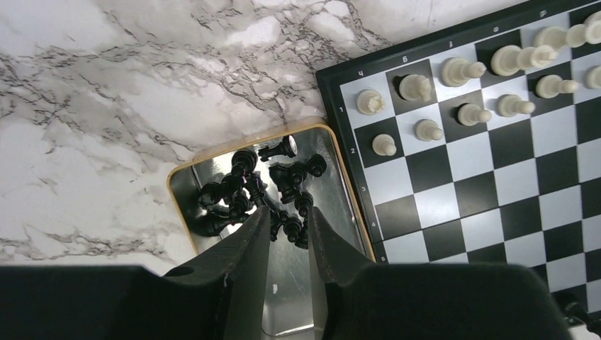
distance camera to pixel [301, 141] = 24.0 centimeters
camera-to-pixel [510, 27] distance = 20.5 centimeters
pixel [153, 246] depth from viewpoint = 26.8 centimeters
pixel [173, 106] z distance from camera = 23.5 centimeters
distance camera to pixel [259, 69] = 22.8 centimeters
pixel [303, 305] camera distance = 28.4 centimeters
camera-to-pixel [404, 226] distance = 24.7 centimeters
